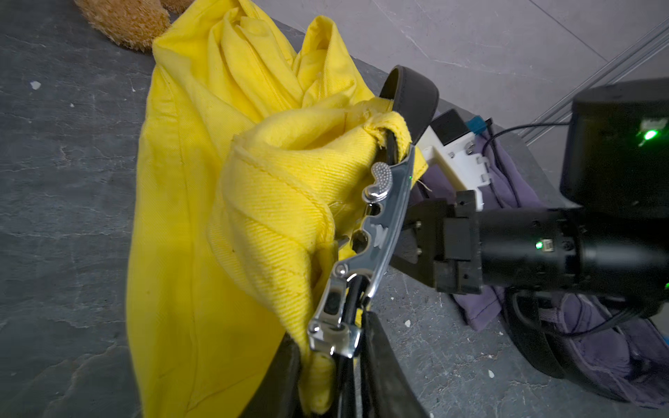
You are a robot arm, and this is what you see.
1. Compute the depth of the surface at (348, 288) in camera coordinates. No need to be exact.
8 centimeters
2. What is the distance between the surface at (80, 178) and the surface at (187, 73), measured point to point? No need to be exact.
13 centimeters
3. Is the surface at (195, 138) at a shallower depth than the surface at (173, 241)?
no
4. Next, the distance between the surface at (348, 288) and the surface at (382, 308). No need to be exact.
20 centimeters
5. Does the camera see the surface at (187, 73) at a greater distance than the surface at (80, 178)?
yes
